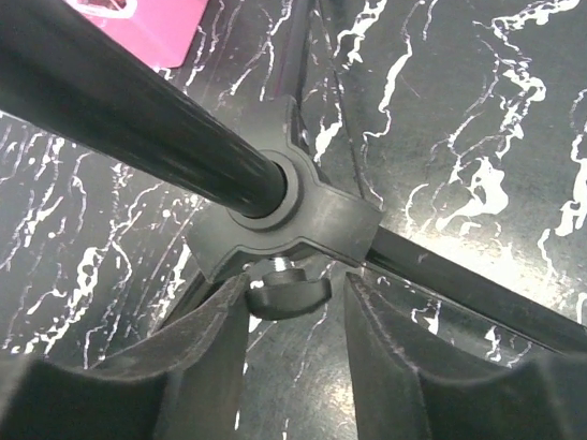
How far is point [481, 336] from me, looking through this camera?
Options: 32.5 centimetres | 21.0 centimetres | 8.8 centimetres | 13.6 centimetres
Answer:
8.8 centimetres
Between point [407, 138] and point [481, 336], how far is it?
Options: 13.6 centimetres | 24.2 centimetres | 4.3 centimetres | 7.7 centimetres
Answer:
24.2 centimetres
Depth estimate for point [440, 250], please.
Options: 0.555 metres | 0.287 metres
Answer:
0.287 metres
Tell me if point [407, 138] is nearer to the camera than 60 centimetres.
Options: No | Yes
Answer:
Yes
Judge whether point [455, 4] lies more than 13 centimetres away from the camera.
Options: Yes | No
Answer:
Yes
